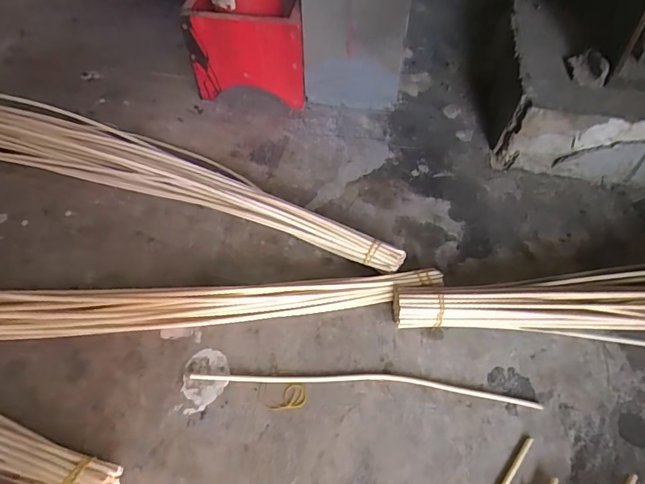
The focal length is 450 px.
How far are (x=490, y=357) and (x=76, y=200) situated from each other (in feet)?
2.33

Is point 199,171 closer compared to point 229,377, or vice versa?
point 229,377

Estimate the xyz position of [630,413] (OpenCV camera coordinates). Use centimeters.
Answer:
(38.7, 21.6, 56.7)

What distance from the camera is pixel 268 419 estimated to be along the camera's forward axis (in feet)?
1.86

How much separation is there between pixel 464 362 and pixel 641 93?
0.54 meters

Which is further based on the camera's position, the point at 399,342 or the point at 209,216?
the point at 209,216

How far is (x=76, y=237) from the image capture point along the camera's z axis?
733 millimetres

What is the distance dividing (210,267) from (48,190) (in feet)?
1.11

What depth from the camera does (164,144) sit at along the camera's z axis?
0.83 meters

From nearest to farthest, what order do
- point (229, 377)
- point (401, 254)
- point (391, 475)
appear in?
point (391, 475), point (229, 377), point (401, 254)

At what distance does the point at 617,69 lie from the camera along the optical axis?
0.72 meters

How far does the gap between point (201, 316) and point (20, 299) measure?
0.803 feet

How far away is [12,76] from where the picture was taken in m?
1.06

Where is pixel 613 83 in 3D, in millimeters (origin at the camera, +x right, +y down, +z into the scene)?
(474, -259, 734)

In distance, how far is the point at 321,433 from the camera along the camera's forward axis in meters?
0.56

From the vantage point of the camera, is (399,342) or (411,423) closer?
(411,423)

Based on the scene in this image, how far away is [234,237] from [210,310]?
0.16 m

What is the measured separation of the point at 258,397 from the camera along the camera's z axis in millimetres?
582

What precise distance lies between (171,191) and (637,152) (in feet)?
2.52

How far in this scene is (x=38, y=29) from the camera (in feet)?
3.91

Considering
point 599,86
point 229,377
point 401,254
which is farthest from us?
point 599,86

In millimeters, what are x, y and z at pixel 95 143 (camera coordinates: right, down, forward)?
(-403, -176, 798)

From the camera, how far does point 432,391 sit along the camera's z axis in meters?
0.58
